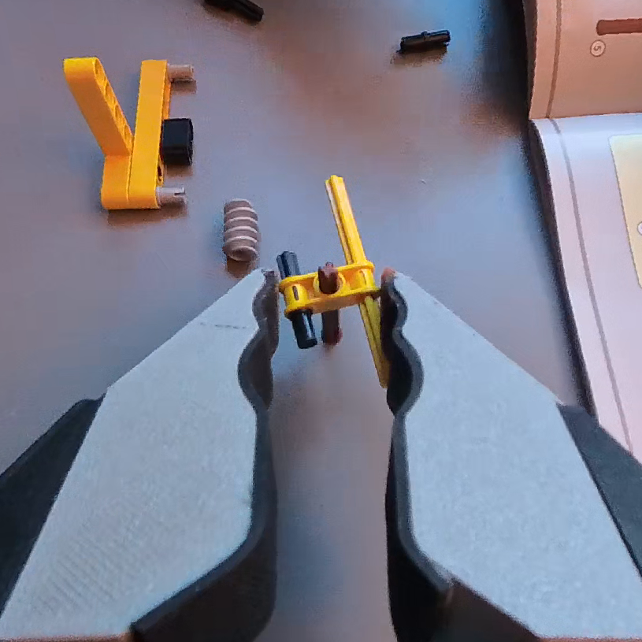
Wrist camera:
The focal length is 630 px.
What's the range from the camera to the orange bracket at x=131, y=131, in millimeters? It's roughly 194 mm from the lens.
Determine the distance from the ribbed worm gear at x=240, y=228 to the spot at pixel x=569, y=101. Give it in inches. 4.4 in or so.
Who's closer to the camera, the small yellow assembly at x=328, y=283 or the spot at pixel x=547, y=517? Going with the spot at pixel x=547, y=517.
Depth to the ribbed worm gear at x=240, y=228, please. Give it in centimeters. The ribbed worm gear at x=240, y=228 sits about 18.2 cm away.
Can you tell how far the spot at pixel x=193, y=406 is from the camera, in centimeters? 9.4 cm or so.
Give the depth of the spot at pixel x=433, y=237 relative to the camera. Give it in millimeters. The camera is 189 mm from the spot at pixel x=433, y=237.
